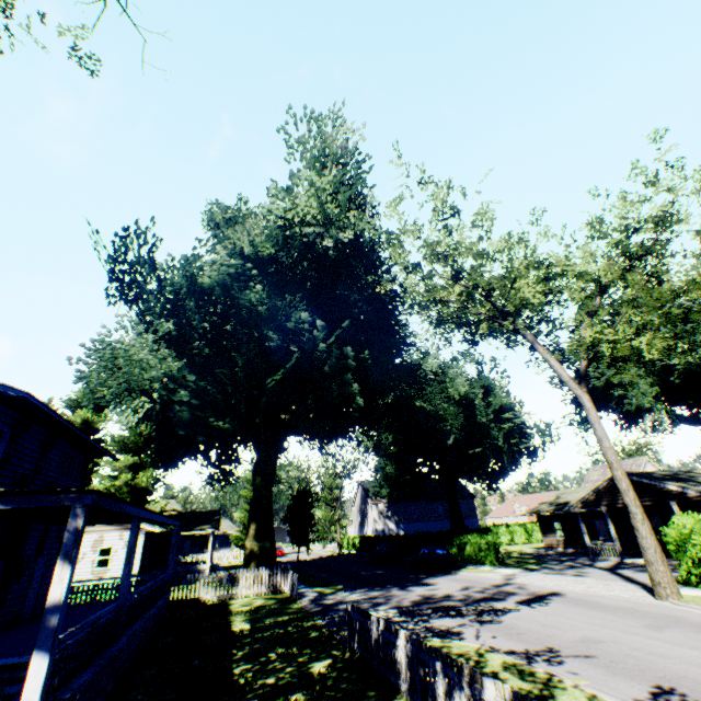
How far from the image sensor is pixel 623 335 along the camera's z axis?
17938 mm

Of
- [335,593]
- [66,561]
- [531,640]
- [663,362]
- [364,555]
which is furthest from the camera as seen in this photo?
[364,555]

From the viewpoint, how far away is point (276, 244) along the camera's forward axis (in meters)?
19.9

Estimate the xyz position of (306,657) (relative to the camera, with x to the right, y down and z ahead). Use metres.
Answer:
(-1.38, 9.57, 10.91)

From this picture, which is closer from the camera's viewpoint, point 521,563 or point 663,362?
point 521,563

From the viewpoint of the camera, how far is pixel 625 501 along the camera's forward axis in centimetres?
1588

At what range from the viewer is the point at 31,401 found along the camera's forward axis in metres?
11.5

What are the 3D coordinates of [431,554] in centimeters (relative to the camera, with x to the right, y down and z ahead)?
(652, 1654, 2838)

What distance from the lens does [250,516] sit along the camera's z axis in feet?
86.1

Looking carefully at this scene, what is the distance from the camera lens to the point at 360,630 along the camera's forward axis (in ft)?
34.7

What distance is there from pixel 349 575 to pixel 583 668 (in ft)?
77.6

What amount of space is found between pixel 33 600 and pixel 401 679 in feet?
54.7

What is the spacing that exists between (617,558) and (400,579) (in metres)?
16.2

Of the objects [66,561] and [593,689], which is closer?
[66,561]

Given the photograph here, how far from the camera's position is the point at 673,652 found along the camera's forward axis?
9.26 meters

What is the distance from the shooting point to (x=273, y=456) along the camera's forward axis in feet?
92.6

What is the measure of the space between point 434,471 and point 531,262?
1634 inches

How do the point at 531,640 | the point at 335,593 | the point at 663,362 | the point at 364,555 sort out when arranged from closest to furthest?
1. the point at 531,640
2. the point at 335,593
3. the point at 663,362
4. the point at 364,555

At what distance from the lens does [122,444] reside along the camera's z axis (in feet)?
117

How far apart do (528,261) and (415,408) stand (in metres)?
26.9

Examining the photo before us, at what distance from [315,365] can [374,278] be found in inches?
273

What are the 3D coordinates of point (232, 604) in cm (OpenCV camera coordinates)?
(-690, 1486, 2055)

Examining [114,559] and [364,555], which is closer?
[114,559]
